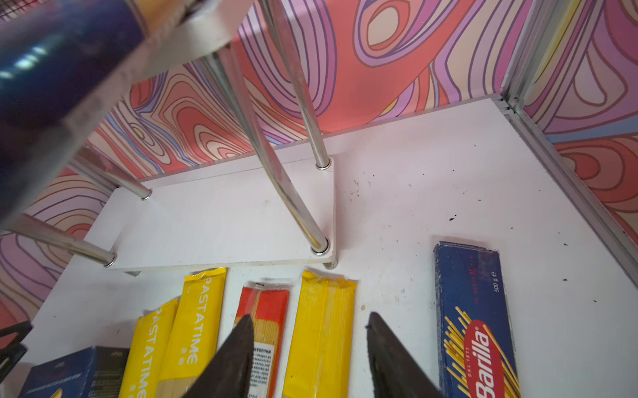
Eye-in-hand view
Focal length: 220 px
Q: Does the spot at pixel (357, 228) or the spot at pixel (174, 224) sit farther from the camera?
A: the spot at pixel (174, 224)
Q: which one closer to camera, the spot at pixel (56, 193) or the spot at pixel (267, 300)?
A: the spot at pixel (267, 300)
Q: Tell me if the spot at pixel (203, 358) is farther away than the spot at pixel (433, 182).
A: nope
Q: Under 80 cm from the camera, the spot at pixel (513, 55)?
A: yep
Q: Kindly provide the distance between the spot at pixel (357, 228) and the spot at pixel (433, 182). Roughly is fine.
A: ~16 cm
